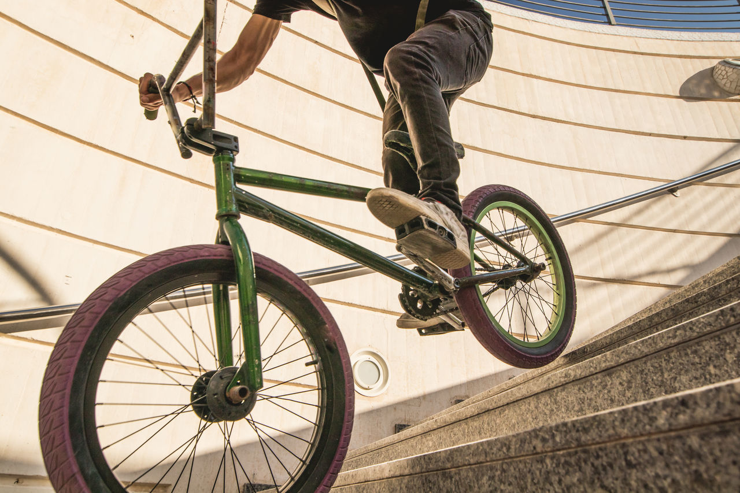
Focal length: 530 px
which nearer the green bicycle rim at pixel (551,269) or the green bicycle frame at pixel (309,232):
green bicycle frame
depth at the gray trousers at pixel (431,100) (millimeters):
1077
d(the green bicycle rim at pixel (551,269), the gray trousers at pixel (431,100)) (millimeters):
795
camera depth of point (131,299) (millimeters):
792
excess range of point (19,21) relative to point (0,415) (millimeters):
401
farthest of the bicycle fork at pixel (243,284) and point (151,25):
point (151,25)
line length the green bicycle frame at pixel (309,232) to point (19,21) (millimeters):
1413
range point (131,299) to the bicycle fork at pixel (243,284) (millimeters):
171
